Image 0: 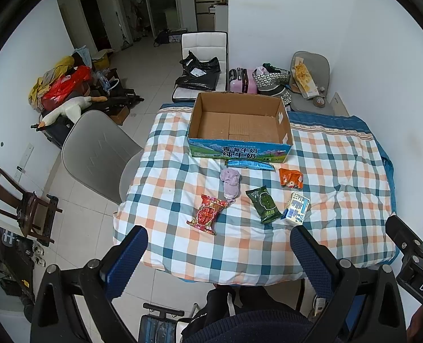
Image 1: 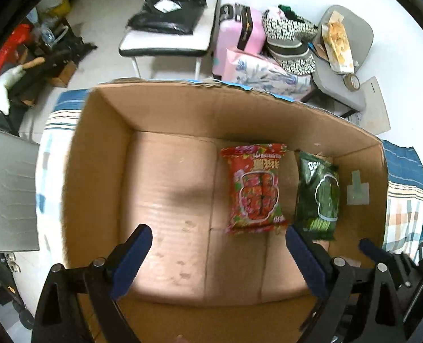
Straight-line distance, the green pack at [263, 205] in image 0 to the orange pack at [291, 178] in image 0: 0.14 m.
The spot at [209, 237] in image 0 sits 0.46 m from the camera.
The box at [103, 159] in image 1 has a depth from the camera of 0.15 m.
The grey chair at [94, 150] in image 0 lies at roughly 0.73 m from the camera.
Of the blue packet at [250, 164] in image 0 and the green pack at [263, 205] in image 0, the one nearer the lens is the green pack.
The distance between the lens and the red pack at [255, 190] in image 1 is 0.20 m.
